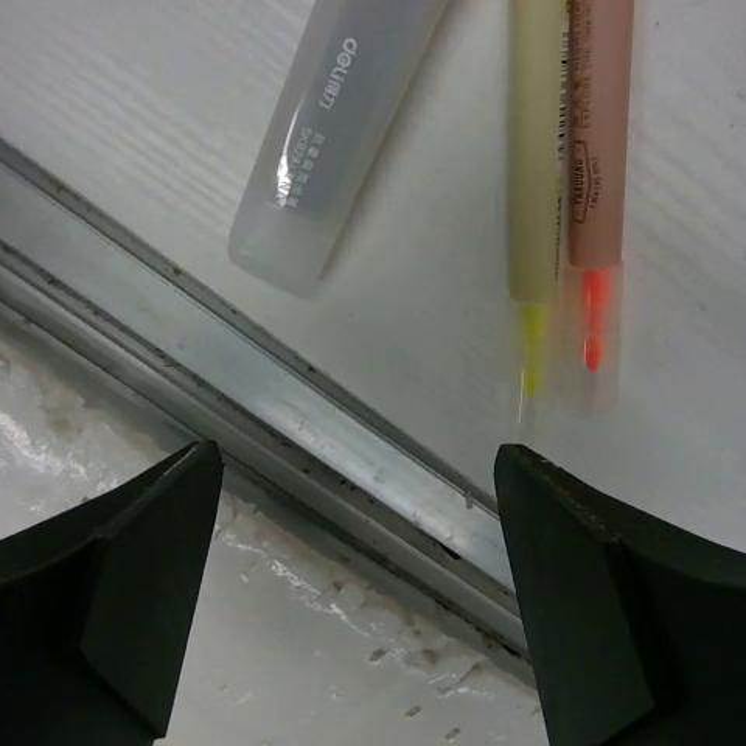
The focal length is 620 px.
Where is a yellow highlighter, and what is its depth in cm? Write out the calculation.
Pixel: (538, 42)
Edge pixels: (509, 198), (560, 199)
Size in pixels = √((560 − 509)² + (199 − 198)²) = 51 px
Actual size ≈ 1.1 cm
Depth = focal length × actual size ÷ size in pixels = 620 × 1.1 ÷ 51 = 13.4 cm
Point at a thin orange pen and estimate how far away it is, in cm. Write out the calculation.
Pixel: (600, 218)
Edge pixels: (570, 186), (623, 186)
Size in pixels = 623 − 570 = 53 px
Actual size ≈ 1.1 cm
Depth = focal length × actual size ÷ size in pixels = 620 × 1.1 ÷ 53 = 12.9 cm
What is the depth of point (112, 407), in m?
0.183
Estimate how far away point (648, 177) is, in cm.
13.5
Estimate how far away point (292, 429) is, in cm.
18.1
